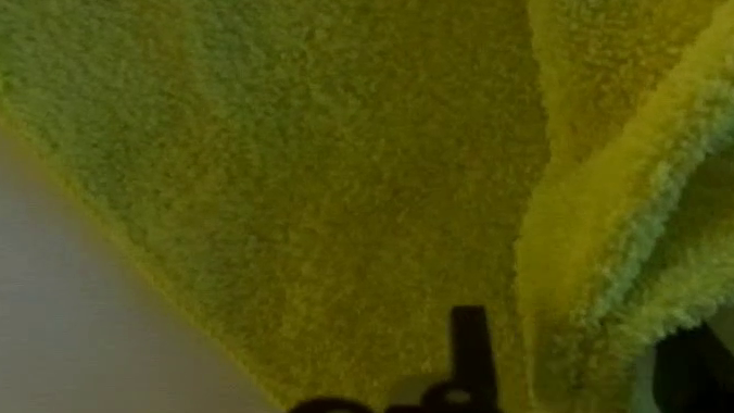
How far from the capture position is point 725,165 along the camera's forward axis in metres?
0.151

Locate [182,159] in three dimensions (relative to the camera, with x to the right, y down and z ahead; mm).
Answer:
(-45, -11, 200)

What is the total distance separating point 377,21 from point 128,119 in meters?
0.065

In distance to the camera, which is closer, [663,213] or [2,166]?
[663,213]

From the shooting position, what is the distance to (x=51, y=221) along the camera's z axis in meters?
0.213

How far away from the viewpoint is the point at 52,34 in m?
0.196

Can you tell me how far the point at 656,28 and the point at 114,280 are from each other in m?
0.149

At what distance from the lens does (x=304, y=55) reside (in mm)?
188

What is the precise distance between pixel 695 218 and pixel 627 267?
0.020 meters

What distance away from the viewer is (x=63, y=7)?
0.636 ft

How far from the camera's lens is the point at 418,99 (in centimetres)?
18.8

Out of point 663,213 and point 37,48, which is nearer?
point 663,213

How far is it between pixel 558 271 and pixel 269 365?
0.092 meters

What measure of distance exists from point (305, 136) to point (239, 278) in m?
0.042

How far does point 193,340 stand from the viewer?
219 millimetres

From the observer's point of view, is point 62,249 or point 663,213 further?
point 62,249

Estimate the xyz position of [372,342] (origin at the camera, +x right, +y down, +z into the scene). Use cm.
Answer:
(0.2, 3.6, 20.7)

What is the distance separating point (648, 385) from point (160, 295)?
0.127m

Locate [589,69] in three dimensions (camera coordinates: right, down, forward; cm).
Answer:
(4.5, -2.8, 15.9)

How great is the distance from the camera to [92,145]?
0.665ft

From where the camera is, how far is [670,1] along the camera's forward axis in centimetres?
15.2

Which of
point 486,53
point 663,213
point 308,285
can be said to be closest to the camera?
point 663,213

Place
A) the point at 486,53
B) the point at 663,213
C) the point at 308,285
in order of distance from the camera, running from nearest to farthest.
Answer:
the point at 663,213
the point at 486,53
the point at 308,285
